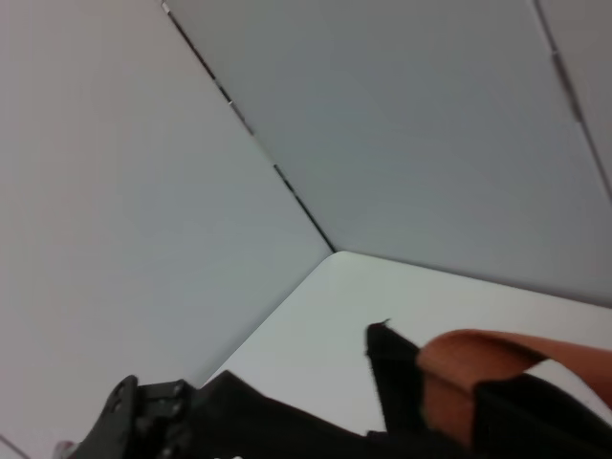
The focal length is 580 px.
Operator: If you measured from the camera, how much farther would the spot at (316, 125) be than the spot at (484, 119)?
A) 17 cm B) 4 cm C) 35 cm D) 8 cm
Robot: A
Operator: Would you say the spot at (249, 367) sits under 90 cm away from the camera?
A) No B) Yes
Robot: B
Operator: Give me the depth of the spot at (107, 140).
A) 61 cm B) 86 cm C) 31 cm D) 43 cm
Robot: A
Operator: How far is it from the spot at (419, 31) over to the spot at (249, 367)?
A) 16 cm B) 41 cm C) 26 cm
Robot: B
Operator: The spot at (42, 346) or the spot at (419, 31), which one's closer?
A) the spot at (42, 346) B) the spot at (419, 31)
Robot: B
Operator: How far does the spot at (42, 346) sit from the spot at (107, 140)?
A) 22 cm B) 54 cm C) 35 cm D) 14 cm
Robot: A
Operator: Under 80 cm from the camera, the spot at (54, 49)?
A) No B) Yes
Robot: B
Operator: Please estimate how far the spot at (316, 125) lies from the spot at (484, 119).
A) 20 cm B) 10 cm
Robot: A
